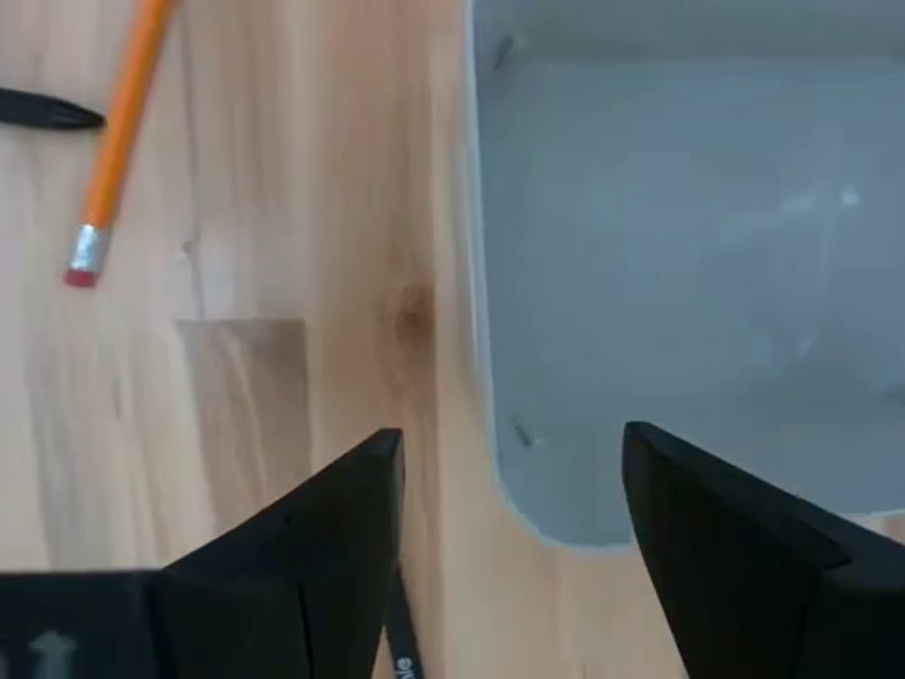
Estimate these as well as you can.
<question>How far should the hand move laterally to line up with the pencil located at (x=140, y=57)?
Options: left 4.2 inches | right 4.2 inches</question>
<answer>left 4.2 inches</answer>
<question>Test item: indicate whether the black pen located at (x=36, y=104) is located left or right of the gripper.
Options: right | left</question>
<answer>left</answer>
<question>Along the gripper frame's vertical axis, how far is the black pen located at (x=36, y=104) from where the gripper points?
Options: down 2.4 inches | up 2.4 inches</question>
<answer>up 2.4 inches</answer>
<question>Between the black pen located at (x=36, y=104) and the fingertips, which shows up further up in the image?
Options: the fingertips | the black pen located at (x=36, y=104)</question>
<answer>the black pen located at (x=36, y=104)</answer>
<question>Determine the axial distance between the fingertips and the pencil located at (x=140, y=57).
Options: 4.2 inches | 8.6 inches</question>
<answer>4.2 inches</answer>
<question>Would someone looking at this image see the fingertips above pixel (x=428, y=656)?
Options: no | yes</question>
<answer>yes</answer>
